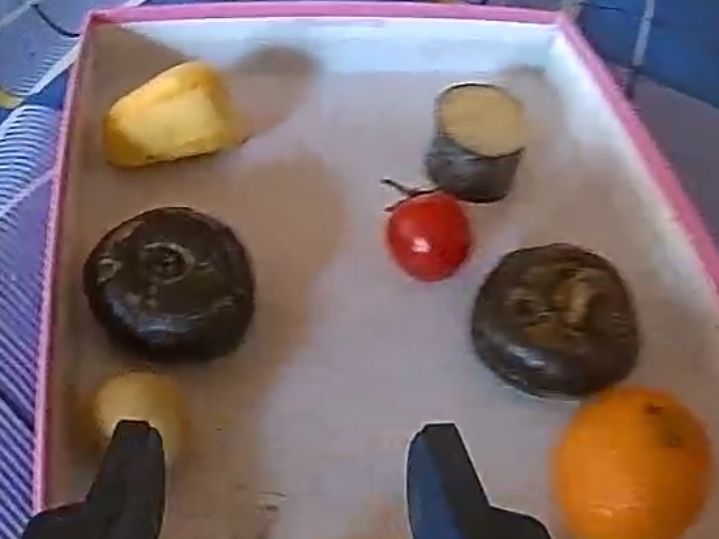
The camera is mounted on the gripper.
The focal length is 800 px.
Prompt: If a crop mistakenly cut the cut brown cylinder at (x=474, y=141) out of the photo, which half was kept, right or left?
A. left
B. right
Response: A.

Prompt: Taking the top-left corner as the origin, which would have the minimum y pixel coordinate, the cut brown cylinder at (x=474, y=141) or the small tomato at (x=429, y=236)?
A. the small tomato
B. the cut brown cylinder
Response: B.

